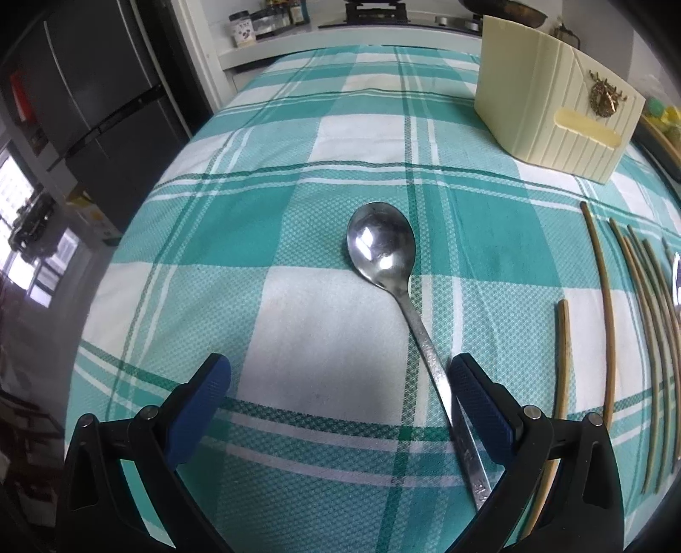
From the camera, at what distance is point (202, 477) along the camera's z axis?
8.8 cm

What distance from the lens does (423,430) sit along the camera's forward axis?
93mm

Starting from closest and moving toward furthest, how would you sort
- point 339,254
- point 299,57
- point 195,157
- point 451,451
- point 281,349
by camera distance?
point 451,451
point 281,349
point 339,254
point 195,157
point 299,57

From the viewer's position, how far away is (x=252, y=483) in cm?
8.7

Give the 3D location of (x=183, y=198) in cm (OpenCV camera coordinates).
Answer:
(-13.4, -7.2, 19.0)

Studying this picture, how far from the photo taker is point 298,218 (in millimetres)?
157

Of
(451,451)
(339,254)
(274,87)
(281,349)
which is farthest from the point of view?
(274,87)

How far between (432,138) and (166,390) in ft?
0.862

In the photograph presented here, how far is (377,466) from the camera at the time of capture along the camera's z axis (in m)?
0.088

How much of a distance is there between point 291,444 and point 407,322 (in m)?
0.076

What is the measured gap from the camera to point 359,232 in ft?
0.402

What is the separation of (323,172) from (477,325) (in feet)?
0.466

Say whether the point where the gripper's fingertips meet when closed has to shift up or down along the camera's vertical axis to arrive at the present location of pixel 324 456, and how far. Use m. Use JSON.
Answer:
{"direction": "down", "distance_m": 0.038}

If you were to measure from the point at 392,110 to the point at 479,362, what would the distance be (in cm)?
24.0

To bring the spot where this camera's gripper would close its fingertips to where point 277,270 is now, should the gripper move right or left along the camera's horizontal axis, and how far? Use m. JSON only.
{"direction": "left", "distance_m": 0.033}

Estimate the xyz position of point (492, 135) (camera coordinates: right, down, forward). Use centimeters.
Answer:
(14.6, -14.0, 19.1)

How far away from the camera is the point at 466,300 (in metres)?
0.119

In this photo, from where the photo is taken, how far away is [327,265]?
13.8cm

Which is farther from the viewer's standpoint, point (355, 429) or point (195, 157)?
point (195, 157)

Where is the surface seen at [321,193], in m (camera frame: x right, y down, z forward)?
(-0.011, -0.058, 0.166)

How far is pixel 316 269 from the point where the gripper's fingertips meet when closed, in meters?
0.044

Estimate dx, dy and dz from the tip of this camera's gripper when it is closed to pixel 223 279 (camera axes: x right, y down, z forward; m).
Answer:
(-0.066, -0.036, 0.012)

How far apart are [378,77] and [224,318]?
36.2 centimetres

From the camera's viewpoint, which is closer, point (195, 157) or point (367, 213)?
point (367, 213)

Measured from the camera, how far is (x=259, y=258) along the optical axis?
146mm

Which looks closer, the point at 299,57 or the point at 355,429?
the point at 355,429

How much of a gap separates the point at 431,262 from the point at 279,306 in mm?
82
